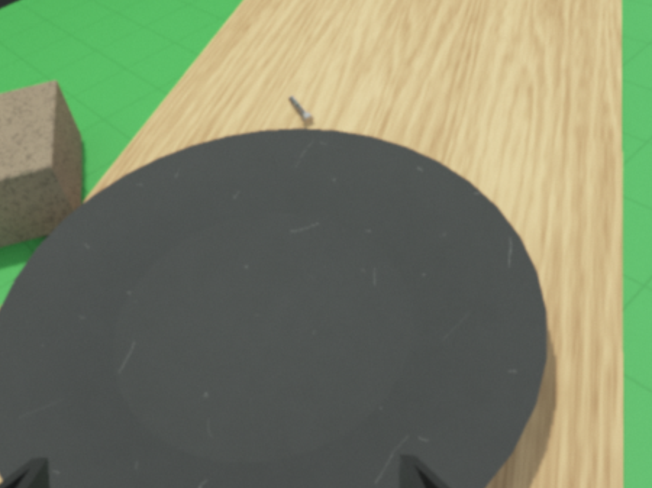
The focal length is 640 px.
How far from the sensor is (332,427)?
237 mm

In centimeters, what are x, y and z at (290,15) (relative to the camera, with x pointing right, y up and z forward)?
(-2.7, 17.1, 46.9)

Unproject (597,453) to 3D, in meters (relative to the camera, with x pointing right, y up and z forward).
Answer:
(0.091, -0.071, 0.228)

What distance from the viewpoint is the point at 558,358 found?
25.4 cm

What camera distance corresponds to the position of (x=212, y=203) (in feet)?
1.05

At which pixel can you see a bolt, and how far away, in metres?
(302, 112), 0.374 metres

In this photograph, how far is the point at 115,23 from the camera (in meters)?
0.50

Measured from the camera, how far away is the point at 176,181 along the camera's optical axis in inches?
12.80

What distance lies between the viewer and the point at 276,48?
0.44m

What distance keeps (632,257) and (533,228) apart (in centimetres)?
4.1

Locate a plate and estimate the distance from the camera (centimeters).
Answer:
[264,354], 26.1 centimeters

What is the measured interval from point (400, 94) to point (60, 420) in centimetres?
25.9

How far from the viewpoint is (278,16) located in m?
0.47

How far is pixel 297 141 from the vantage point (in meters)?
0.33
